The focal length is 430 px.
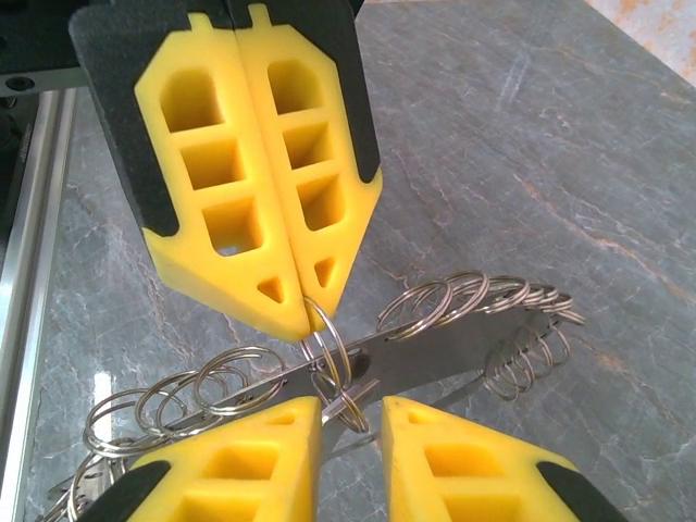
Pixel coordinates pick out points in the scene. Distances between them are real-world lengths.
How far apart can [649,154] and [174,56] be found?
0.50 m

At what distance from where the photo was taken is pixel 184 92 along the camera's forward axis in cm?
8.0

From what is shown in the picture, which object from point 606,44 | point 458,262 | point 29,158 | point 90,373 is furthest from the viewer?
point 606,44

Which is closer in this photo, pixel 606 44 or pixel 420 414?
pixel 420 414

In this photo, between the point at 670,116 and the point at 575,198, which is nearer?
the point at 575,198

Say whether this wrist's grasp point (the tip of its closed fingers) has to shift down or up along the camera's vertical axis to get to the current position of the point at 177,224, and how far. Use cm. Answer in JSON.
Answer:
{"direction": "up", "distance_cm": 4.1}

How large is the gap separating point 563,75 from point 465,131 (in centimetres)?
19.1

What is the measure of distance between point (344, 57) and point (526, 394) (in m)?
0.25

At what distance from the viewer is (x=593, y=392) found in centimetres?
27.8

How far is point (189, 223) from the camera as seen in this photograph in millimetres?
79

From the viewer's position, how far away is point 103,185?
34.9cm

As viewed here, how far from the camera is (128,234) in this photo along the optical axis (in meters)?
0.32

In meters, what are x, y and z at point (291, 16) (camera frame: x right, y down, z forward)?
(-0.012, -0.049, 0.086)

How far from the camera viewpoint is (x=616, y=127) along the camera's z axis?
46.0 centimetres

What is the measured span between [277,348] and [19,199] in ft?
0.80

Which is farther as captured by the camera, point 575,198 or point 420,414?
point 575,198

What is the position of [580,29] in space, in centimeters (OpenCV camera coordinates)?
(32.3, -32.3, 59.7)

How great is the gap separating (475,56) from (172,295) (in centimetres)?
45.6

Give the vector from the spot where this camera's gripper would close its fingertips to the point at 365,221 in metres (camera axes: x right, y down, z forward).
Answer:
(0.003, -0.043, 0.005)

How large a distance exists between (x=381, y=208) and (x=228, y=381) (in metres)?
0.18

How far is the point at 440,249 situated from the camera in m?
0.34

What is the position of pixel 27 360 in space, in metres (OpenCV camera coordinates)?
(-0.201, 0.064, 0.261)

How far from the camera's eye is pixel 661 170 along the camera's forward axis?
422mm

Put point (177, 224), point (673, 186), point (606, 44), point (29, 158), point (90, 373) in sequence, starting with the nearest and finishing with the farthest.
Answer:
1. point (177, 224)
2. point (90, 373)
3. point (29, 158)
4. point (673, 186)
5. point (606, 44)

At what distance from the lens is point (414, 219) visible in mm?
356

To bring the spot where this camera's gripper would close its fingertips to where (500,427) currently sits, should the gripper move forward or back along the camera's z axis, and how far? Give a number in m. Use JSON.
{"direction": "forward", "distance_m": 0.166}

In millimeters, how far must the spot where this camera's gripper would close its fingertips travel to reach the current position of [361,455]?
170
